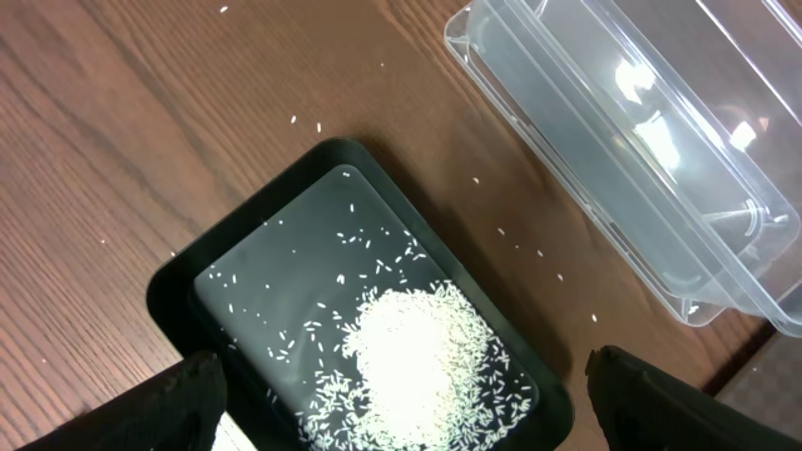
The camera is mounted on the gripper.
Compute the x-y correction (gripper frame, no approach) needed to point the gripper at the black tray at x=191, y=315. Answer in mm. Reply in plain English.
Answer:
Go 162 mm left and 125 mm down.
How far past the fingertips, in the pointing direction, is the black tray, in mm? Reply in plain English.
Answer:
That'd be 177 mm.
